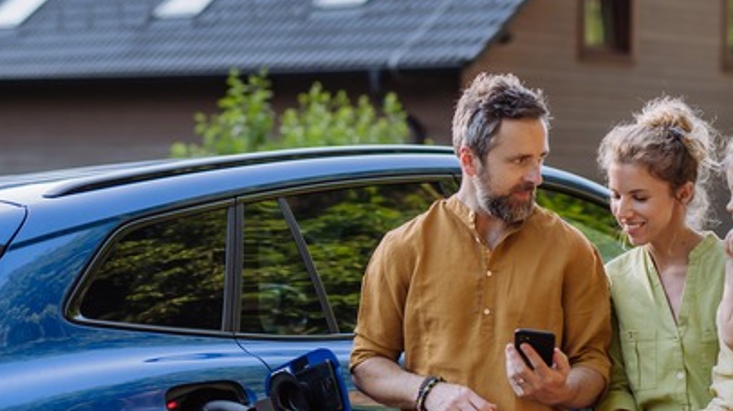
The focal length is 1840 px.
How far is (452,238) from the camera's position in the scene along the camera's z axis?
401 cm

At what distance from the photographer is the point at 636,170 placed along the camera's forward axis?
406 centimetres

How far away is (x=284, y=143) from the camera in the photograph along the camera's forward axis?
11.8m

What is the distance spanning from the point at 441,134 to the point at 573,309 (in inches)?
574

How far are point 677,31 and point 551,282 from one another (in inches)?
726

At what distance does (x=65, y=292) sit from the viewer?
4005 millimetres

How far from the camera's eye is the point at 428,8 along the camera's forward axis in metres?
19.0

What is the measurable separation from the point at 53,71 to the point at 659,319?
1856 cm

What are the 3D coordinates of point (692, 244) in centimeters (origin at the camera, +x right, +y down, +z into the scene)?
(75, 9, 425)

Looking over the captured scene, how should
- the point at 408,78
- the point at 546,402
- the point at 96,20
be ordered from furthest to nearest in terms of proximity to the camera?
1. the point at 96,20
2. the point at 408,78
3. the point at 546,402

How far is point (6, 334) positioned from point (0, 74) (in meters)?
19.3

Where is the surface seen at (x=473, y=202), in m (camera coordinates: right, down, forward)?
(0.23, -0.01, 3.99)

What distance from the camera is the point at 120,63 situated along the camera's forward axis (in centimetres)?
2134

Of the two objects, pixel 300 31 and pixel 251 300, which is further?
pixel 300 31

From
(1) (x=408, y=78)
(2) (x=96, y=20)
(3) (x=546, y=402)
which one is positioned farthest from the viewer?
(2) (x=96, y=20)

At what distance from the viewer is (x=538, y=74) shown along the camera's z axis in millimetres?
19916

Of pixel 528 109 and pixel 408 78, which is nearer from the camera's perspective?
pixel 528 109

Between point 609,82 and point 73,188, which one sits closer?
point 73,188

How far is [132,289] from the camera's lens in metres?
4.16

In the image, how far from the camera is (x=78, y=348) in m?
3.96

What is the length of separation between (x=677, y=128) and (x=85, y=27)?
19.1 meters

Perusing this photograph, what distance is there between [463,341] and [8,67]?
19460 millimetres

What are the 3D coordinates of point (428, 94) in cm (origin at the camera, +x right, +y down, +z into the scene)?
(64, -114, 1888)
